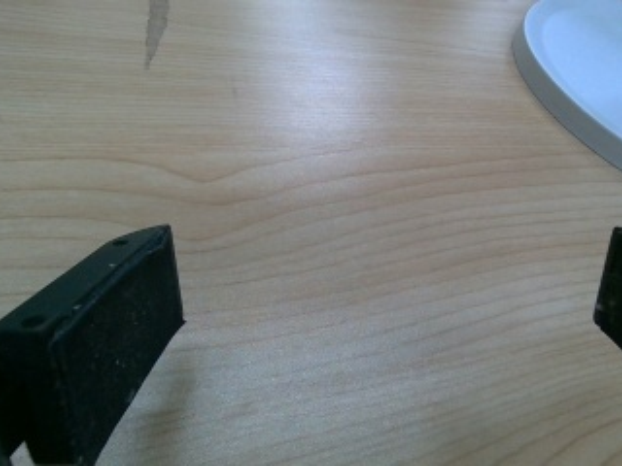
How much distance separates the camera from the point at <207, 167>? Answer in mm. Approximately 151 mm
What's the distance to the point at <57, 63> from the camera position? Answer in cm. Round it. Approximately 17 cm
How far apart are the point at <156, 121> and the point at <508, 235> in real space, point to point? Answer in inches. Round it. Approximately 5 in
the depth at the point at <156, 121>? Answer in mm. Approximately 162 mm
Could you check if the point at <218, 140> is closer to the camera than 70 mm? No
